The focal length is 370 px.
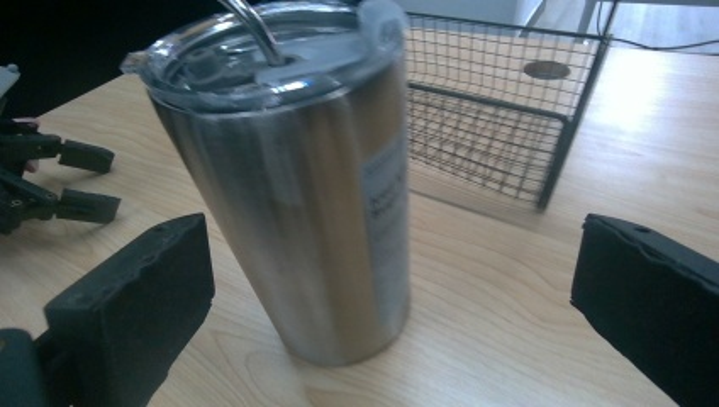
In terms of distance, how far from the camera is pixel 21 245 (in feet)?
0.976

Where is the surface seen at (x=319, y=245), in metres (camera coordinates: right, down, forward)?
(-0.015, 0.016, 0.141)

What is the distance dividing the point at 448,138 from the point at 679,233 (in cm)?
17.9

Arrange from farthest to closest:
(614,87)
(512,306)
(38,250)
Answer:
(614,87) → (38,250) → (512,306)

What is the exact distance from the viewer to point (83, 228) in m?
0.304

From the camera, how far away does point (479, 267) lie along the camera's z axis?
238mm

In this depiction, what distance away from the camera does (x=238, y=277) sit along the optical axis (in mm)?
252

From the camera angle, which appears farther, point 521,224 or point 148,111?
point 148,111

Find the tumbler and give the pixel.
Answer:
(314,185)

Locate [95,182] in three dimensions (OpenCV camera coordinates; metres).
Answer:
(-0.253, -0.020, 0.352)

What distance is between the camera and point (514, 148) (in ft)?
1.044

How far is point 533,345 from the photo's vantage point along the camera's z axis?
0.199 meters

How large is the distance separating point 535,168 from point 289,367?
0.772 feet

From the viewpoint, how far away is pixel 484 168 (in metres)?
0.304

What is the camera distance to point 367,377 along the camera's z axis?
0.196m

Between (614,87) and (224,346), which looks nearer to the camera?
(224,346)

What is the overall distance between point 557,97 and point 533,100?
0.076 ft

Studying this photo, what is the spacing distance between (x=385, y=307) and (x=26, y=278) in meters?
0.273

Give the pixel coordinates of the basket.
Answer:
(499, 109)
